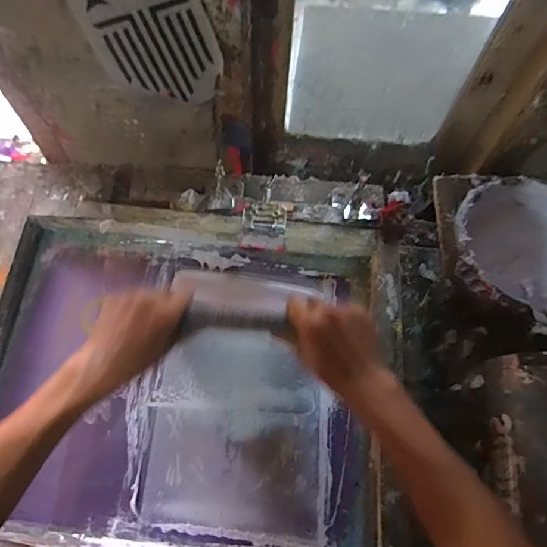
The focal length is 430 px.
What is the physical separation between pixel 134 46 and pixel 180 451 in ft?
1.724

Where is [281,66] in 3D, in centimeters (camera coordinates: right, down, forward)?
(1.1, -32.3, 69.4)

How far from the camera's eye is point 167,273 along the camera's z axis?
2.030 ft

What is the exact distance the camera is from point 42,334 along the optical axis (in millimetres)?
580

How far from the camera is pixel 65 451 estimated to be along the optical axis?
50.9 centimetres

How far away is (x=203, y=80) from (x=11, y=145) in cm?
53.3

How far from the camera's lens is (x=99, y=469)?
504mm

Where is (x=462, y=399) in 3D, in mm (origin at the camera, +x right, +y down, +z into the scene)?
(250, 169, 567)

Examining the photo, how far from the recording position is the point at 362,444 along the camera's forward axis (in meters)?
0.520

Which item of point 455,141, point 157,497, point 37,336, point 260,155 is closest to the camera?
point 157,497

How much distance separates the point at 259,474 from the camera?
1.661 ft

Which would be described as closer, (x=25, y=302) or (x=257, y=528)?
(x=257, y=528)

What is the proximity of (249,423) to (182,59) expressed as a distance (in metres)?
0.487

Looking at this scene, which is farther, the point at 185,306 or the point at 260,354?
the point at 260,354

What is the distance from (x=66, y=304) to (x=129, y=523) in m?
0.307

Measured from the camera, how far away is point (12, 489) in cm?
35.5

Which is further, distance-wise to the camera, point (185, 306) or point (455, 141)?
point (455, 141)

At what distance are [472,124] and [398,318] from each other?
0.398 meters

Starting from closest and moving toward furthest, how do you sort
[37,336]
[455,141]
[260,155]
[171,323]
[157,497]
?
[171,323] → [157,497] → [37,336] → [455,141] → [260,155]

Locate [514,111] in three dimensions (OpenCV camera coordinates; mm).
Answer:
(358, -239, 672)

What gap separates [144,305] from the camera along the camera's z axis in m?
0.433

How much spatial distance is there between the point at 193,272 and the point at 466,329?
388mm

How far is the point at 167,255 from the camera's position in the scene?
62.3cm
